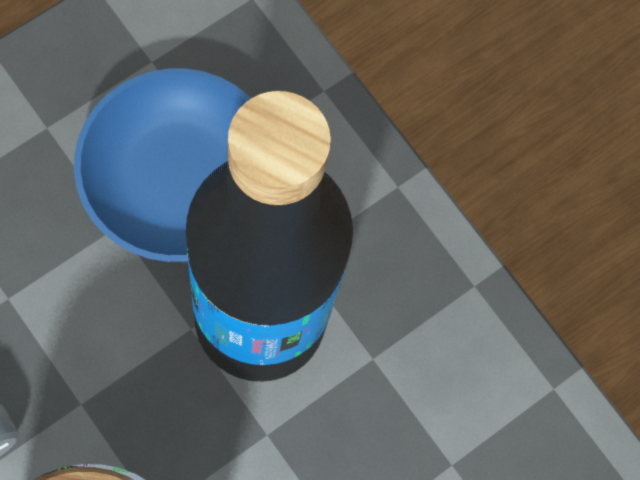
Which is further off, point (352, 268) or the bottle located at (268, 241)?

Point (352, 268).

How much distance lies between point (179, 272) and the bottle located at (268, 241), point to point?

185 millimetres.

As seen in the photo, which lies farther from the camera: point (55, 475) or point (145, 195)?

Point (145, 195).

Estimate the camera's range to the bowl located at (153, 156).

637 millimetres.

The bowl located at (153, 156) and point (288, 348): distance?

134 millimetres.

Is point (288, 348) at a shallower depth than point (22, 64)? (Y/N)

Y.

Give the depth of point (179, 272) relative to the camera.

626 millimetres.

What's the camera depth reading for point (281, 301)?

478 millimetres.

